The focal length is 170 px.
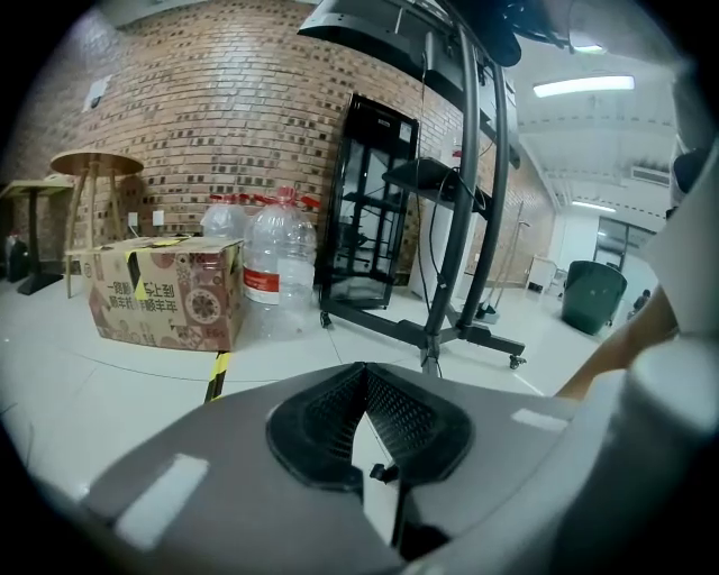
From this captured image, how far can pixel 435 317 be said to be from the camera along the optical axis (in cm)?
47.0

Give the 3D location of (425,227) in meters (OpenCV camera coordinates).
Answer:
(0.463, -0.397, 1.169)

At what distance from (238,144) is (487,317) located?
1836mm

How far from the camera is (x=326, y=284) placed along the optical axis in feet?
2.49

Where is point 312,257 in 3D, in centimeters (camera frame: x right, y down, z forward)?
(-17.2, -8.2, 57.1)

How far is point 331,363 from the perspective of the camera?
49.3 cm

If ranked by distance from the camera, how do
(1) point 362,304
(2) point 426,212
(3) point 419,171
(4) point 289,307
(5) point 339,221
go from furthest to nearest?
(2) point 426,212 > (1) point 362,304 > (5) point 339,221 > (4) point 289,307 > (3) point 419,171

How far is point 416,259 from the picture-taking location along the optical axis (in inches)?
50.17

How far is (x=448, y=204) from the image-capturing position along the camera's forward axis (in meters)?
0.59

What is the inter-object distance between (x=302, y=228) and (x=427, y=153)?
4.369 ft

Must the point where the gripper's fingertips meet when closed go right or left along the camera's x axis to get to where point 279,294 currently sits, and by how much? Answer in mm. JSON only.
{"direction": "left", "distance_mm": 259}

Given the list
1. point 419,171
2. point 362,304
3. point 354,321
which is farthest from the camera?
point 362,304

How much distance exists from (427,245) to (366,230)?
1.990ft

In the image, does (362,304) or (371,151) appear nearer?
(371,151)

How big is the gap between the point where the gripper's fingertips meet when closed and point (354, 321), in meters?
0.50

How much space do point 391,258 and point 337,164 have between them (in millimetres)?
504

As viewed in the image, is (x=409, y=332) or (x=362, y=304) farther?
(x=362, y=304)

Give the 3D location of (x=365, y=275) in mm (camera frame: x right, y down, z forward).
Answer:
(17, -27, 823)

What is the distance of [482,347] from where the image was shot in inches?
25.61

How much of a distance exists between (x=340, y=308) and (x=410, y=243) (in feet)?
3.24

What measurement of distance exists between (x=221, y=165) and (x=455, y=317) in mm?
1480

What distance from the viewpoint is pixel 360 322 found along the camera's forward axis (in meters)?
0.59

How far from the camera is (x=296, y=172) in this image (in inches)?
34.40

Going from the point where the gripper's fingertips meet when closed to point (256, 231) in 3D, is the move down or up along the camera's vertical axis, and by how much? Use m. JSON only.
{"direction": "up", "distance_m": 0.202}

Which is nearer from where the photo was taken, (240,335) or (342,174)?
(240,335)

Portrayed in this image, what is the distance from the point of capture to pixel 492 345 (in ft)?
1.72

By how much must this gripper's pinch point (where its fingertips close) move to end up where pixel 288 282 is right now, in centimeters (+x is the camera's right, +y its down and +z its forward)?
(-23.5, -5.0, 38.1)
